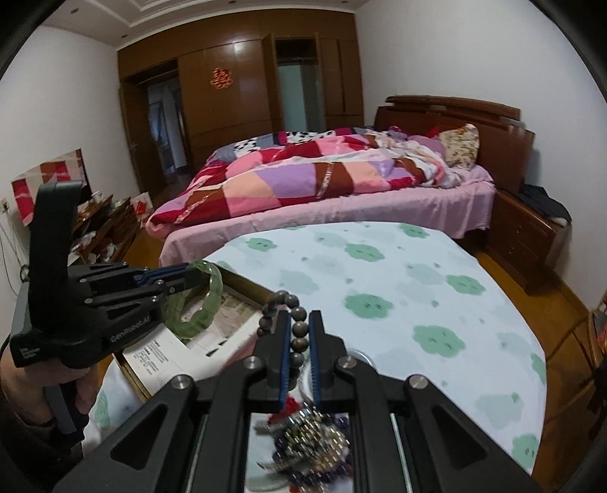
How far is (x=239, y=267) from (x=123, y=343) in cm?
28.7

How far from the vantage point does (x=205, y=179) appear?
1251 millimetres

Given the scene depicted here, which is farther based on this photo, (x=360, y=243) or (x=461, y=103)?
(x=461, y=103)

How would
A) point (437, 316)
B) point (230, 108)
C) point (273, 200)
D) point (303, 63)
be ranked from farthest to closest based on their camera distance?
point (303, 63)
point (230, 108)
point (273, 200)
point (437, 316)

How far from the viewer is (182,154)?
4115 millimetres

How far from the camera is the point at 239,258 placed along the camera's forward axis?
0.408 metres

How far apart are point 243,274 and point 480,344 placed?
36.7 cm

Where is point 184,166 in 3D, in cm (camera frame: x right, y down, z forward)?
(-237.4, -197.3, 425.8)

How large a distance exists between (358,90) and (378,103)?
0.501m

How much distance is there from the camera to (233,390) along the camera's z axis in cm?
6.1

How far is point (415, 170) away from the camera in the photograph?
109.1 cm

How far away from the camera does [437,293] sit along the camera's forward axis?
0.291 m

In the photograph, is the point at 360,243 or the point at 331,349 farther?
the point at 360,243

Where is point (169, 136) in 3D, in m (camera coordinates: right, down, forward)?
(-2.556, -2.459, 3.688)

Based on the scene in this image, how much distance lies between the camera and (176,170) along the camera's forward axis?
4137 millimetres

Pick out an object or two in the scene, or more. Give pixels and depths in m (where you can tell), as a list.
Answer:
- brown bead bracelet (298, 330)
- box (243, 283): 0.314 m

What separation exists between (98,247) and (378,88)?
12.138 ft

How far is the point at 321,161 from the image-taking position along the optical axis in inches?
42.39
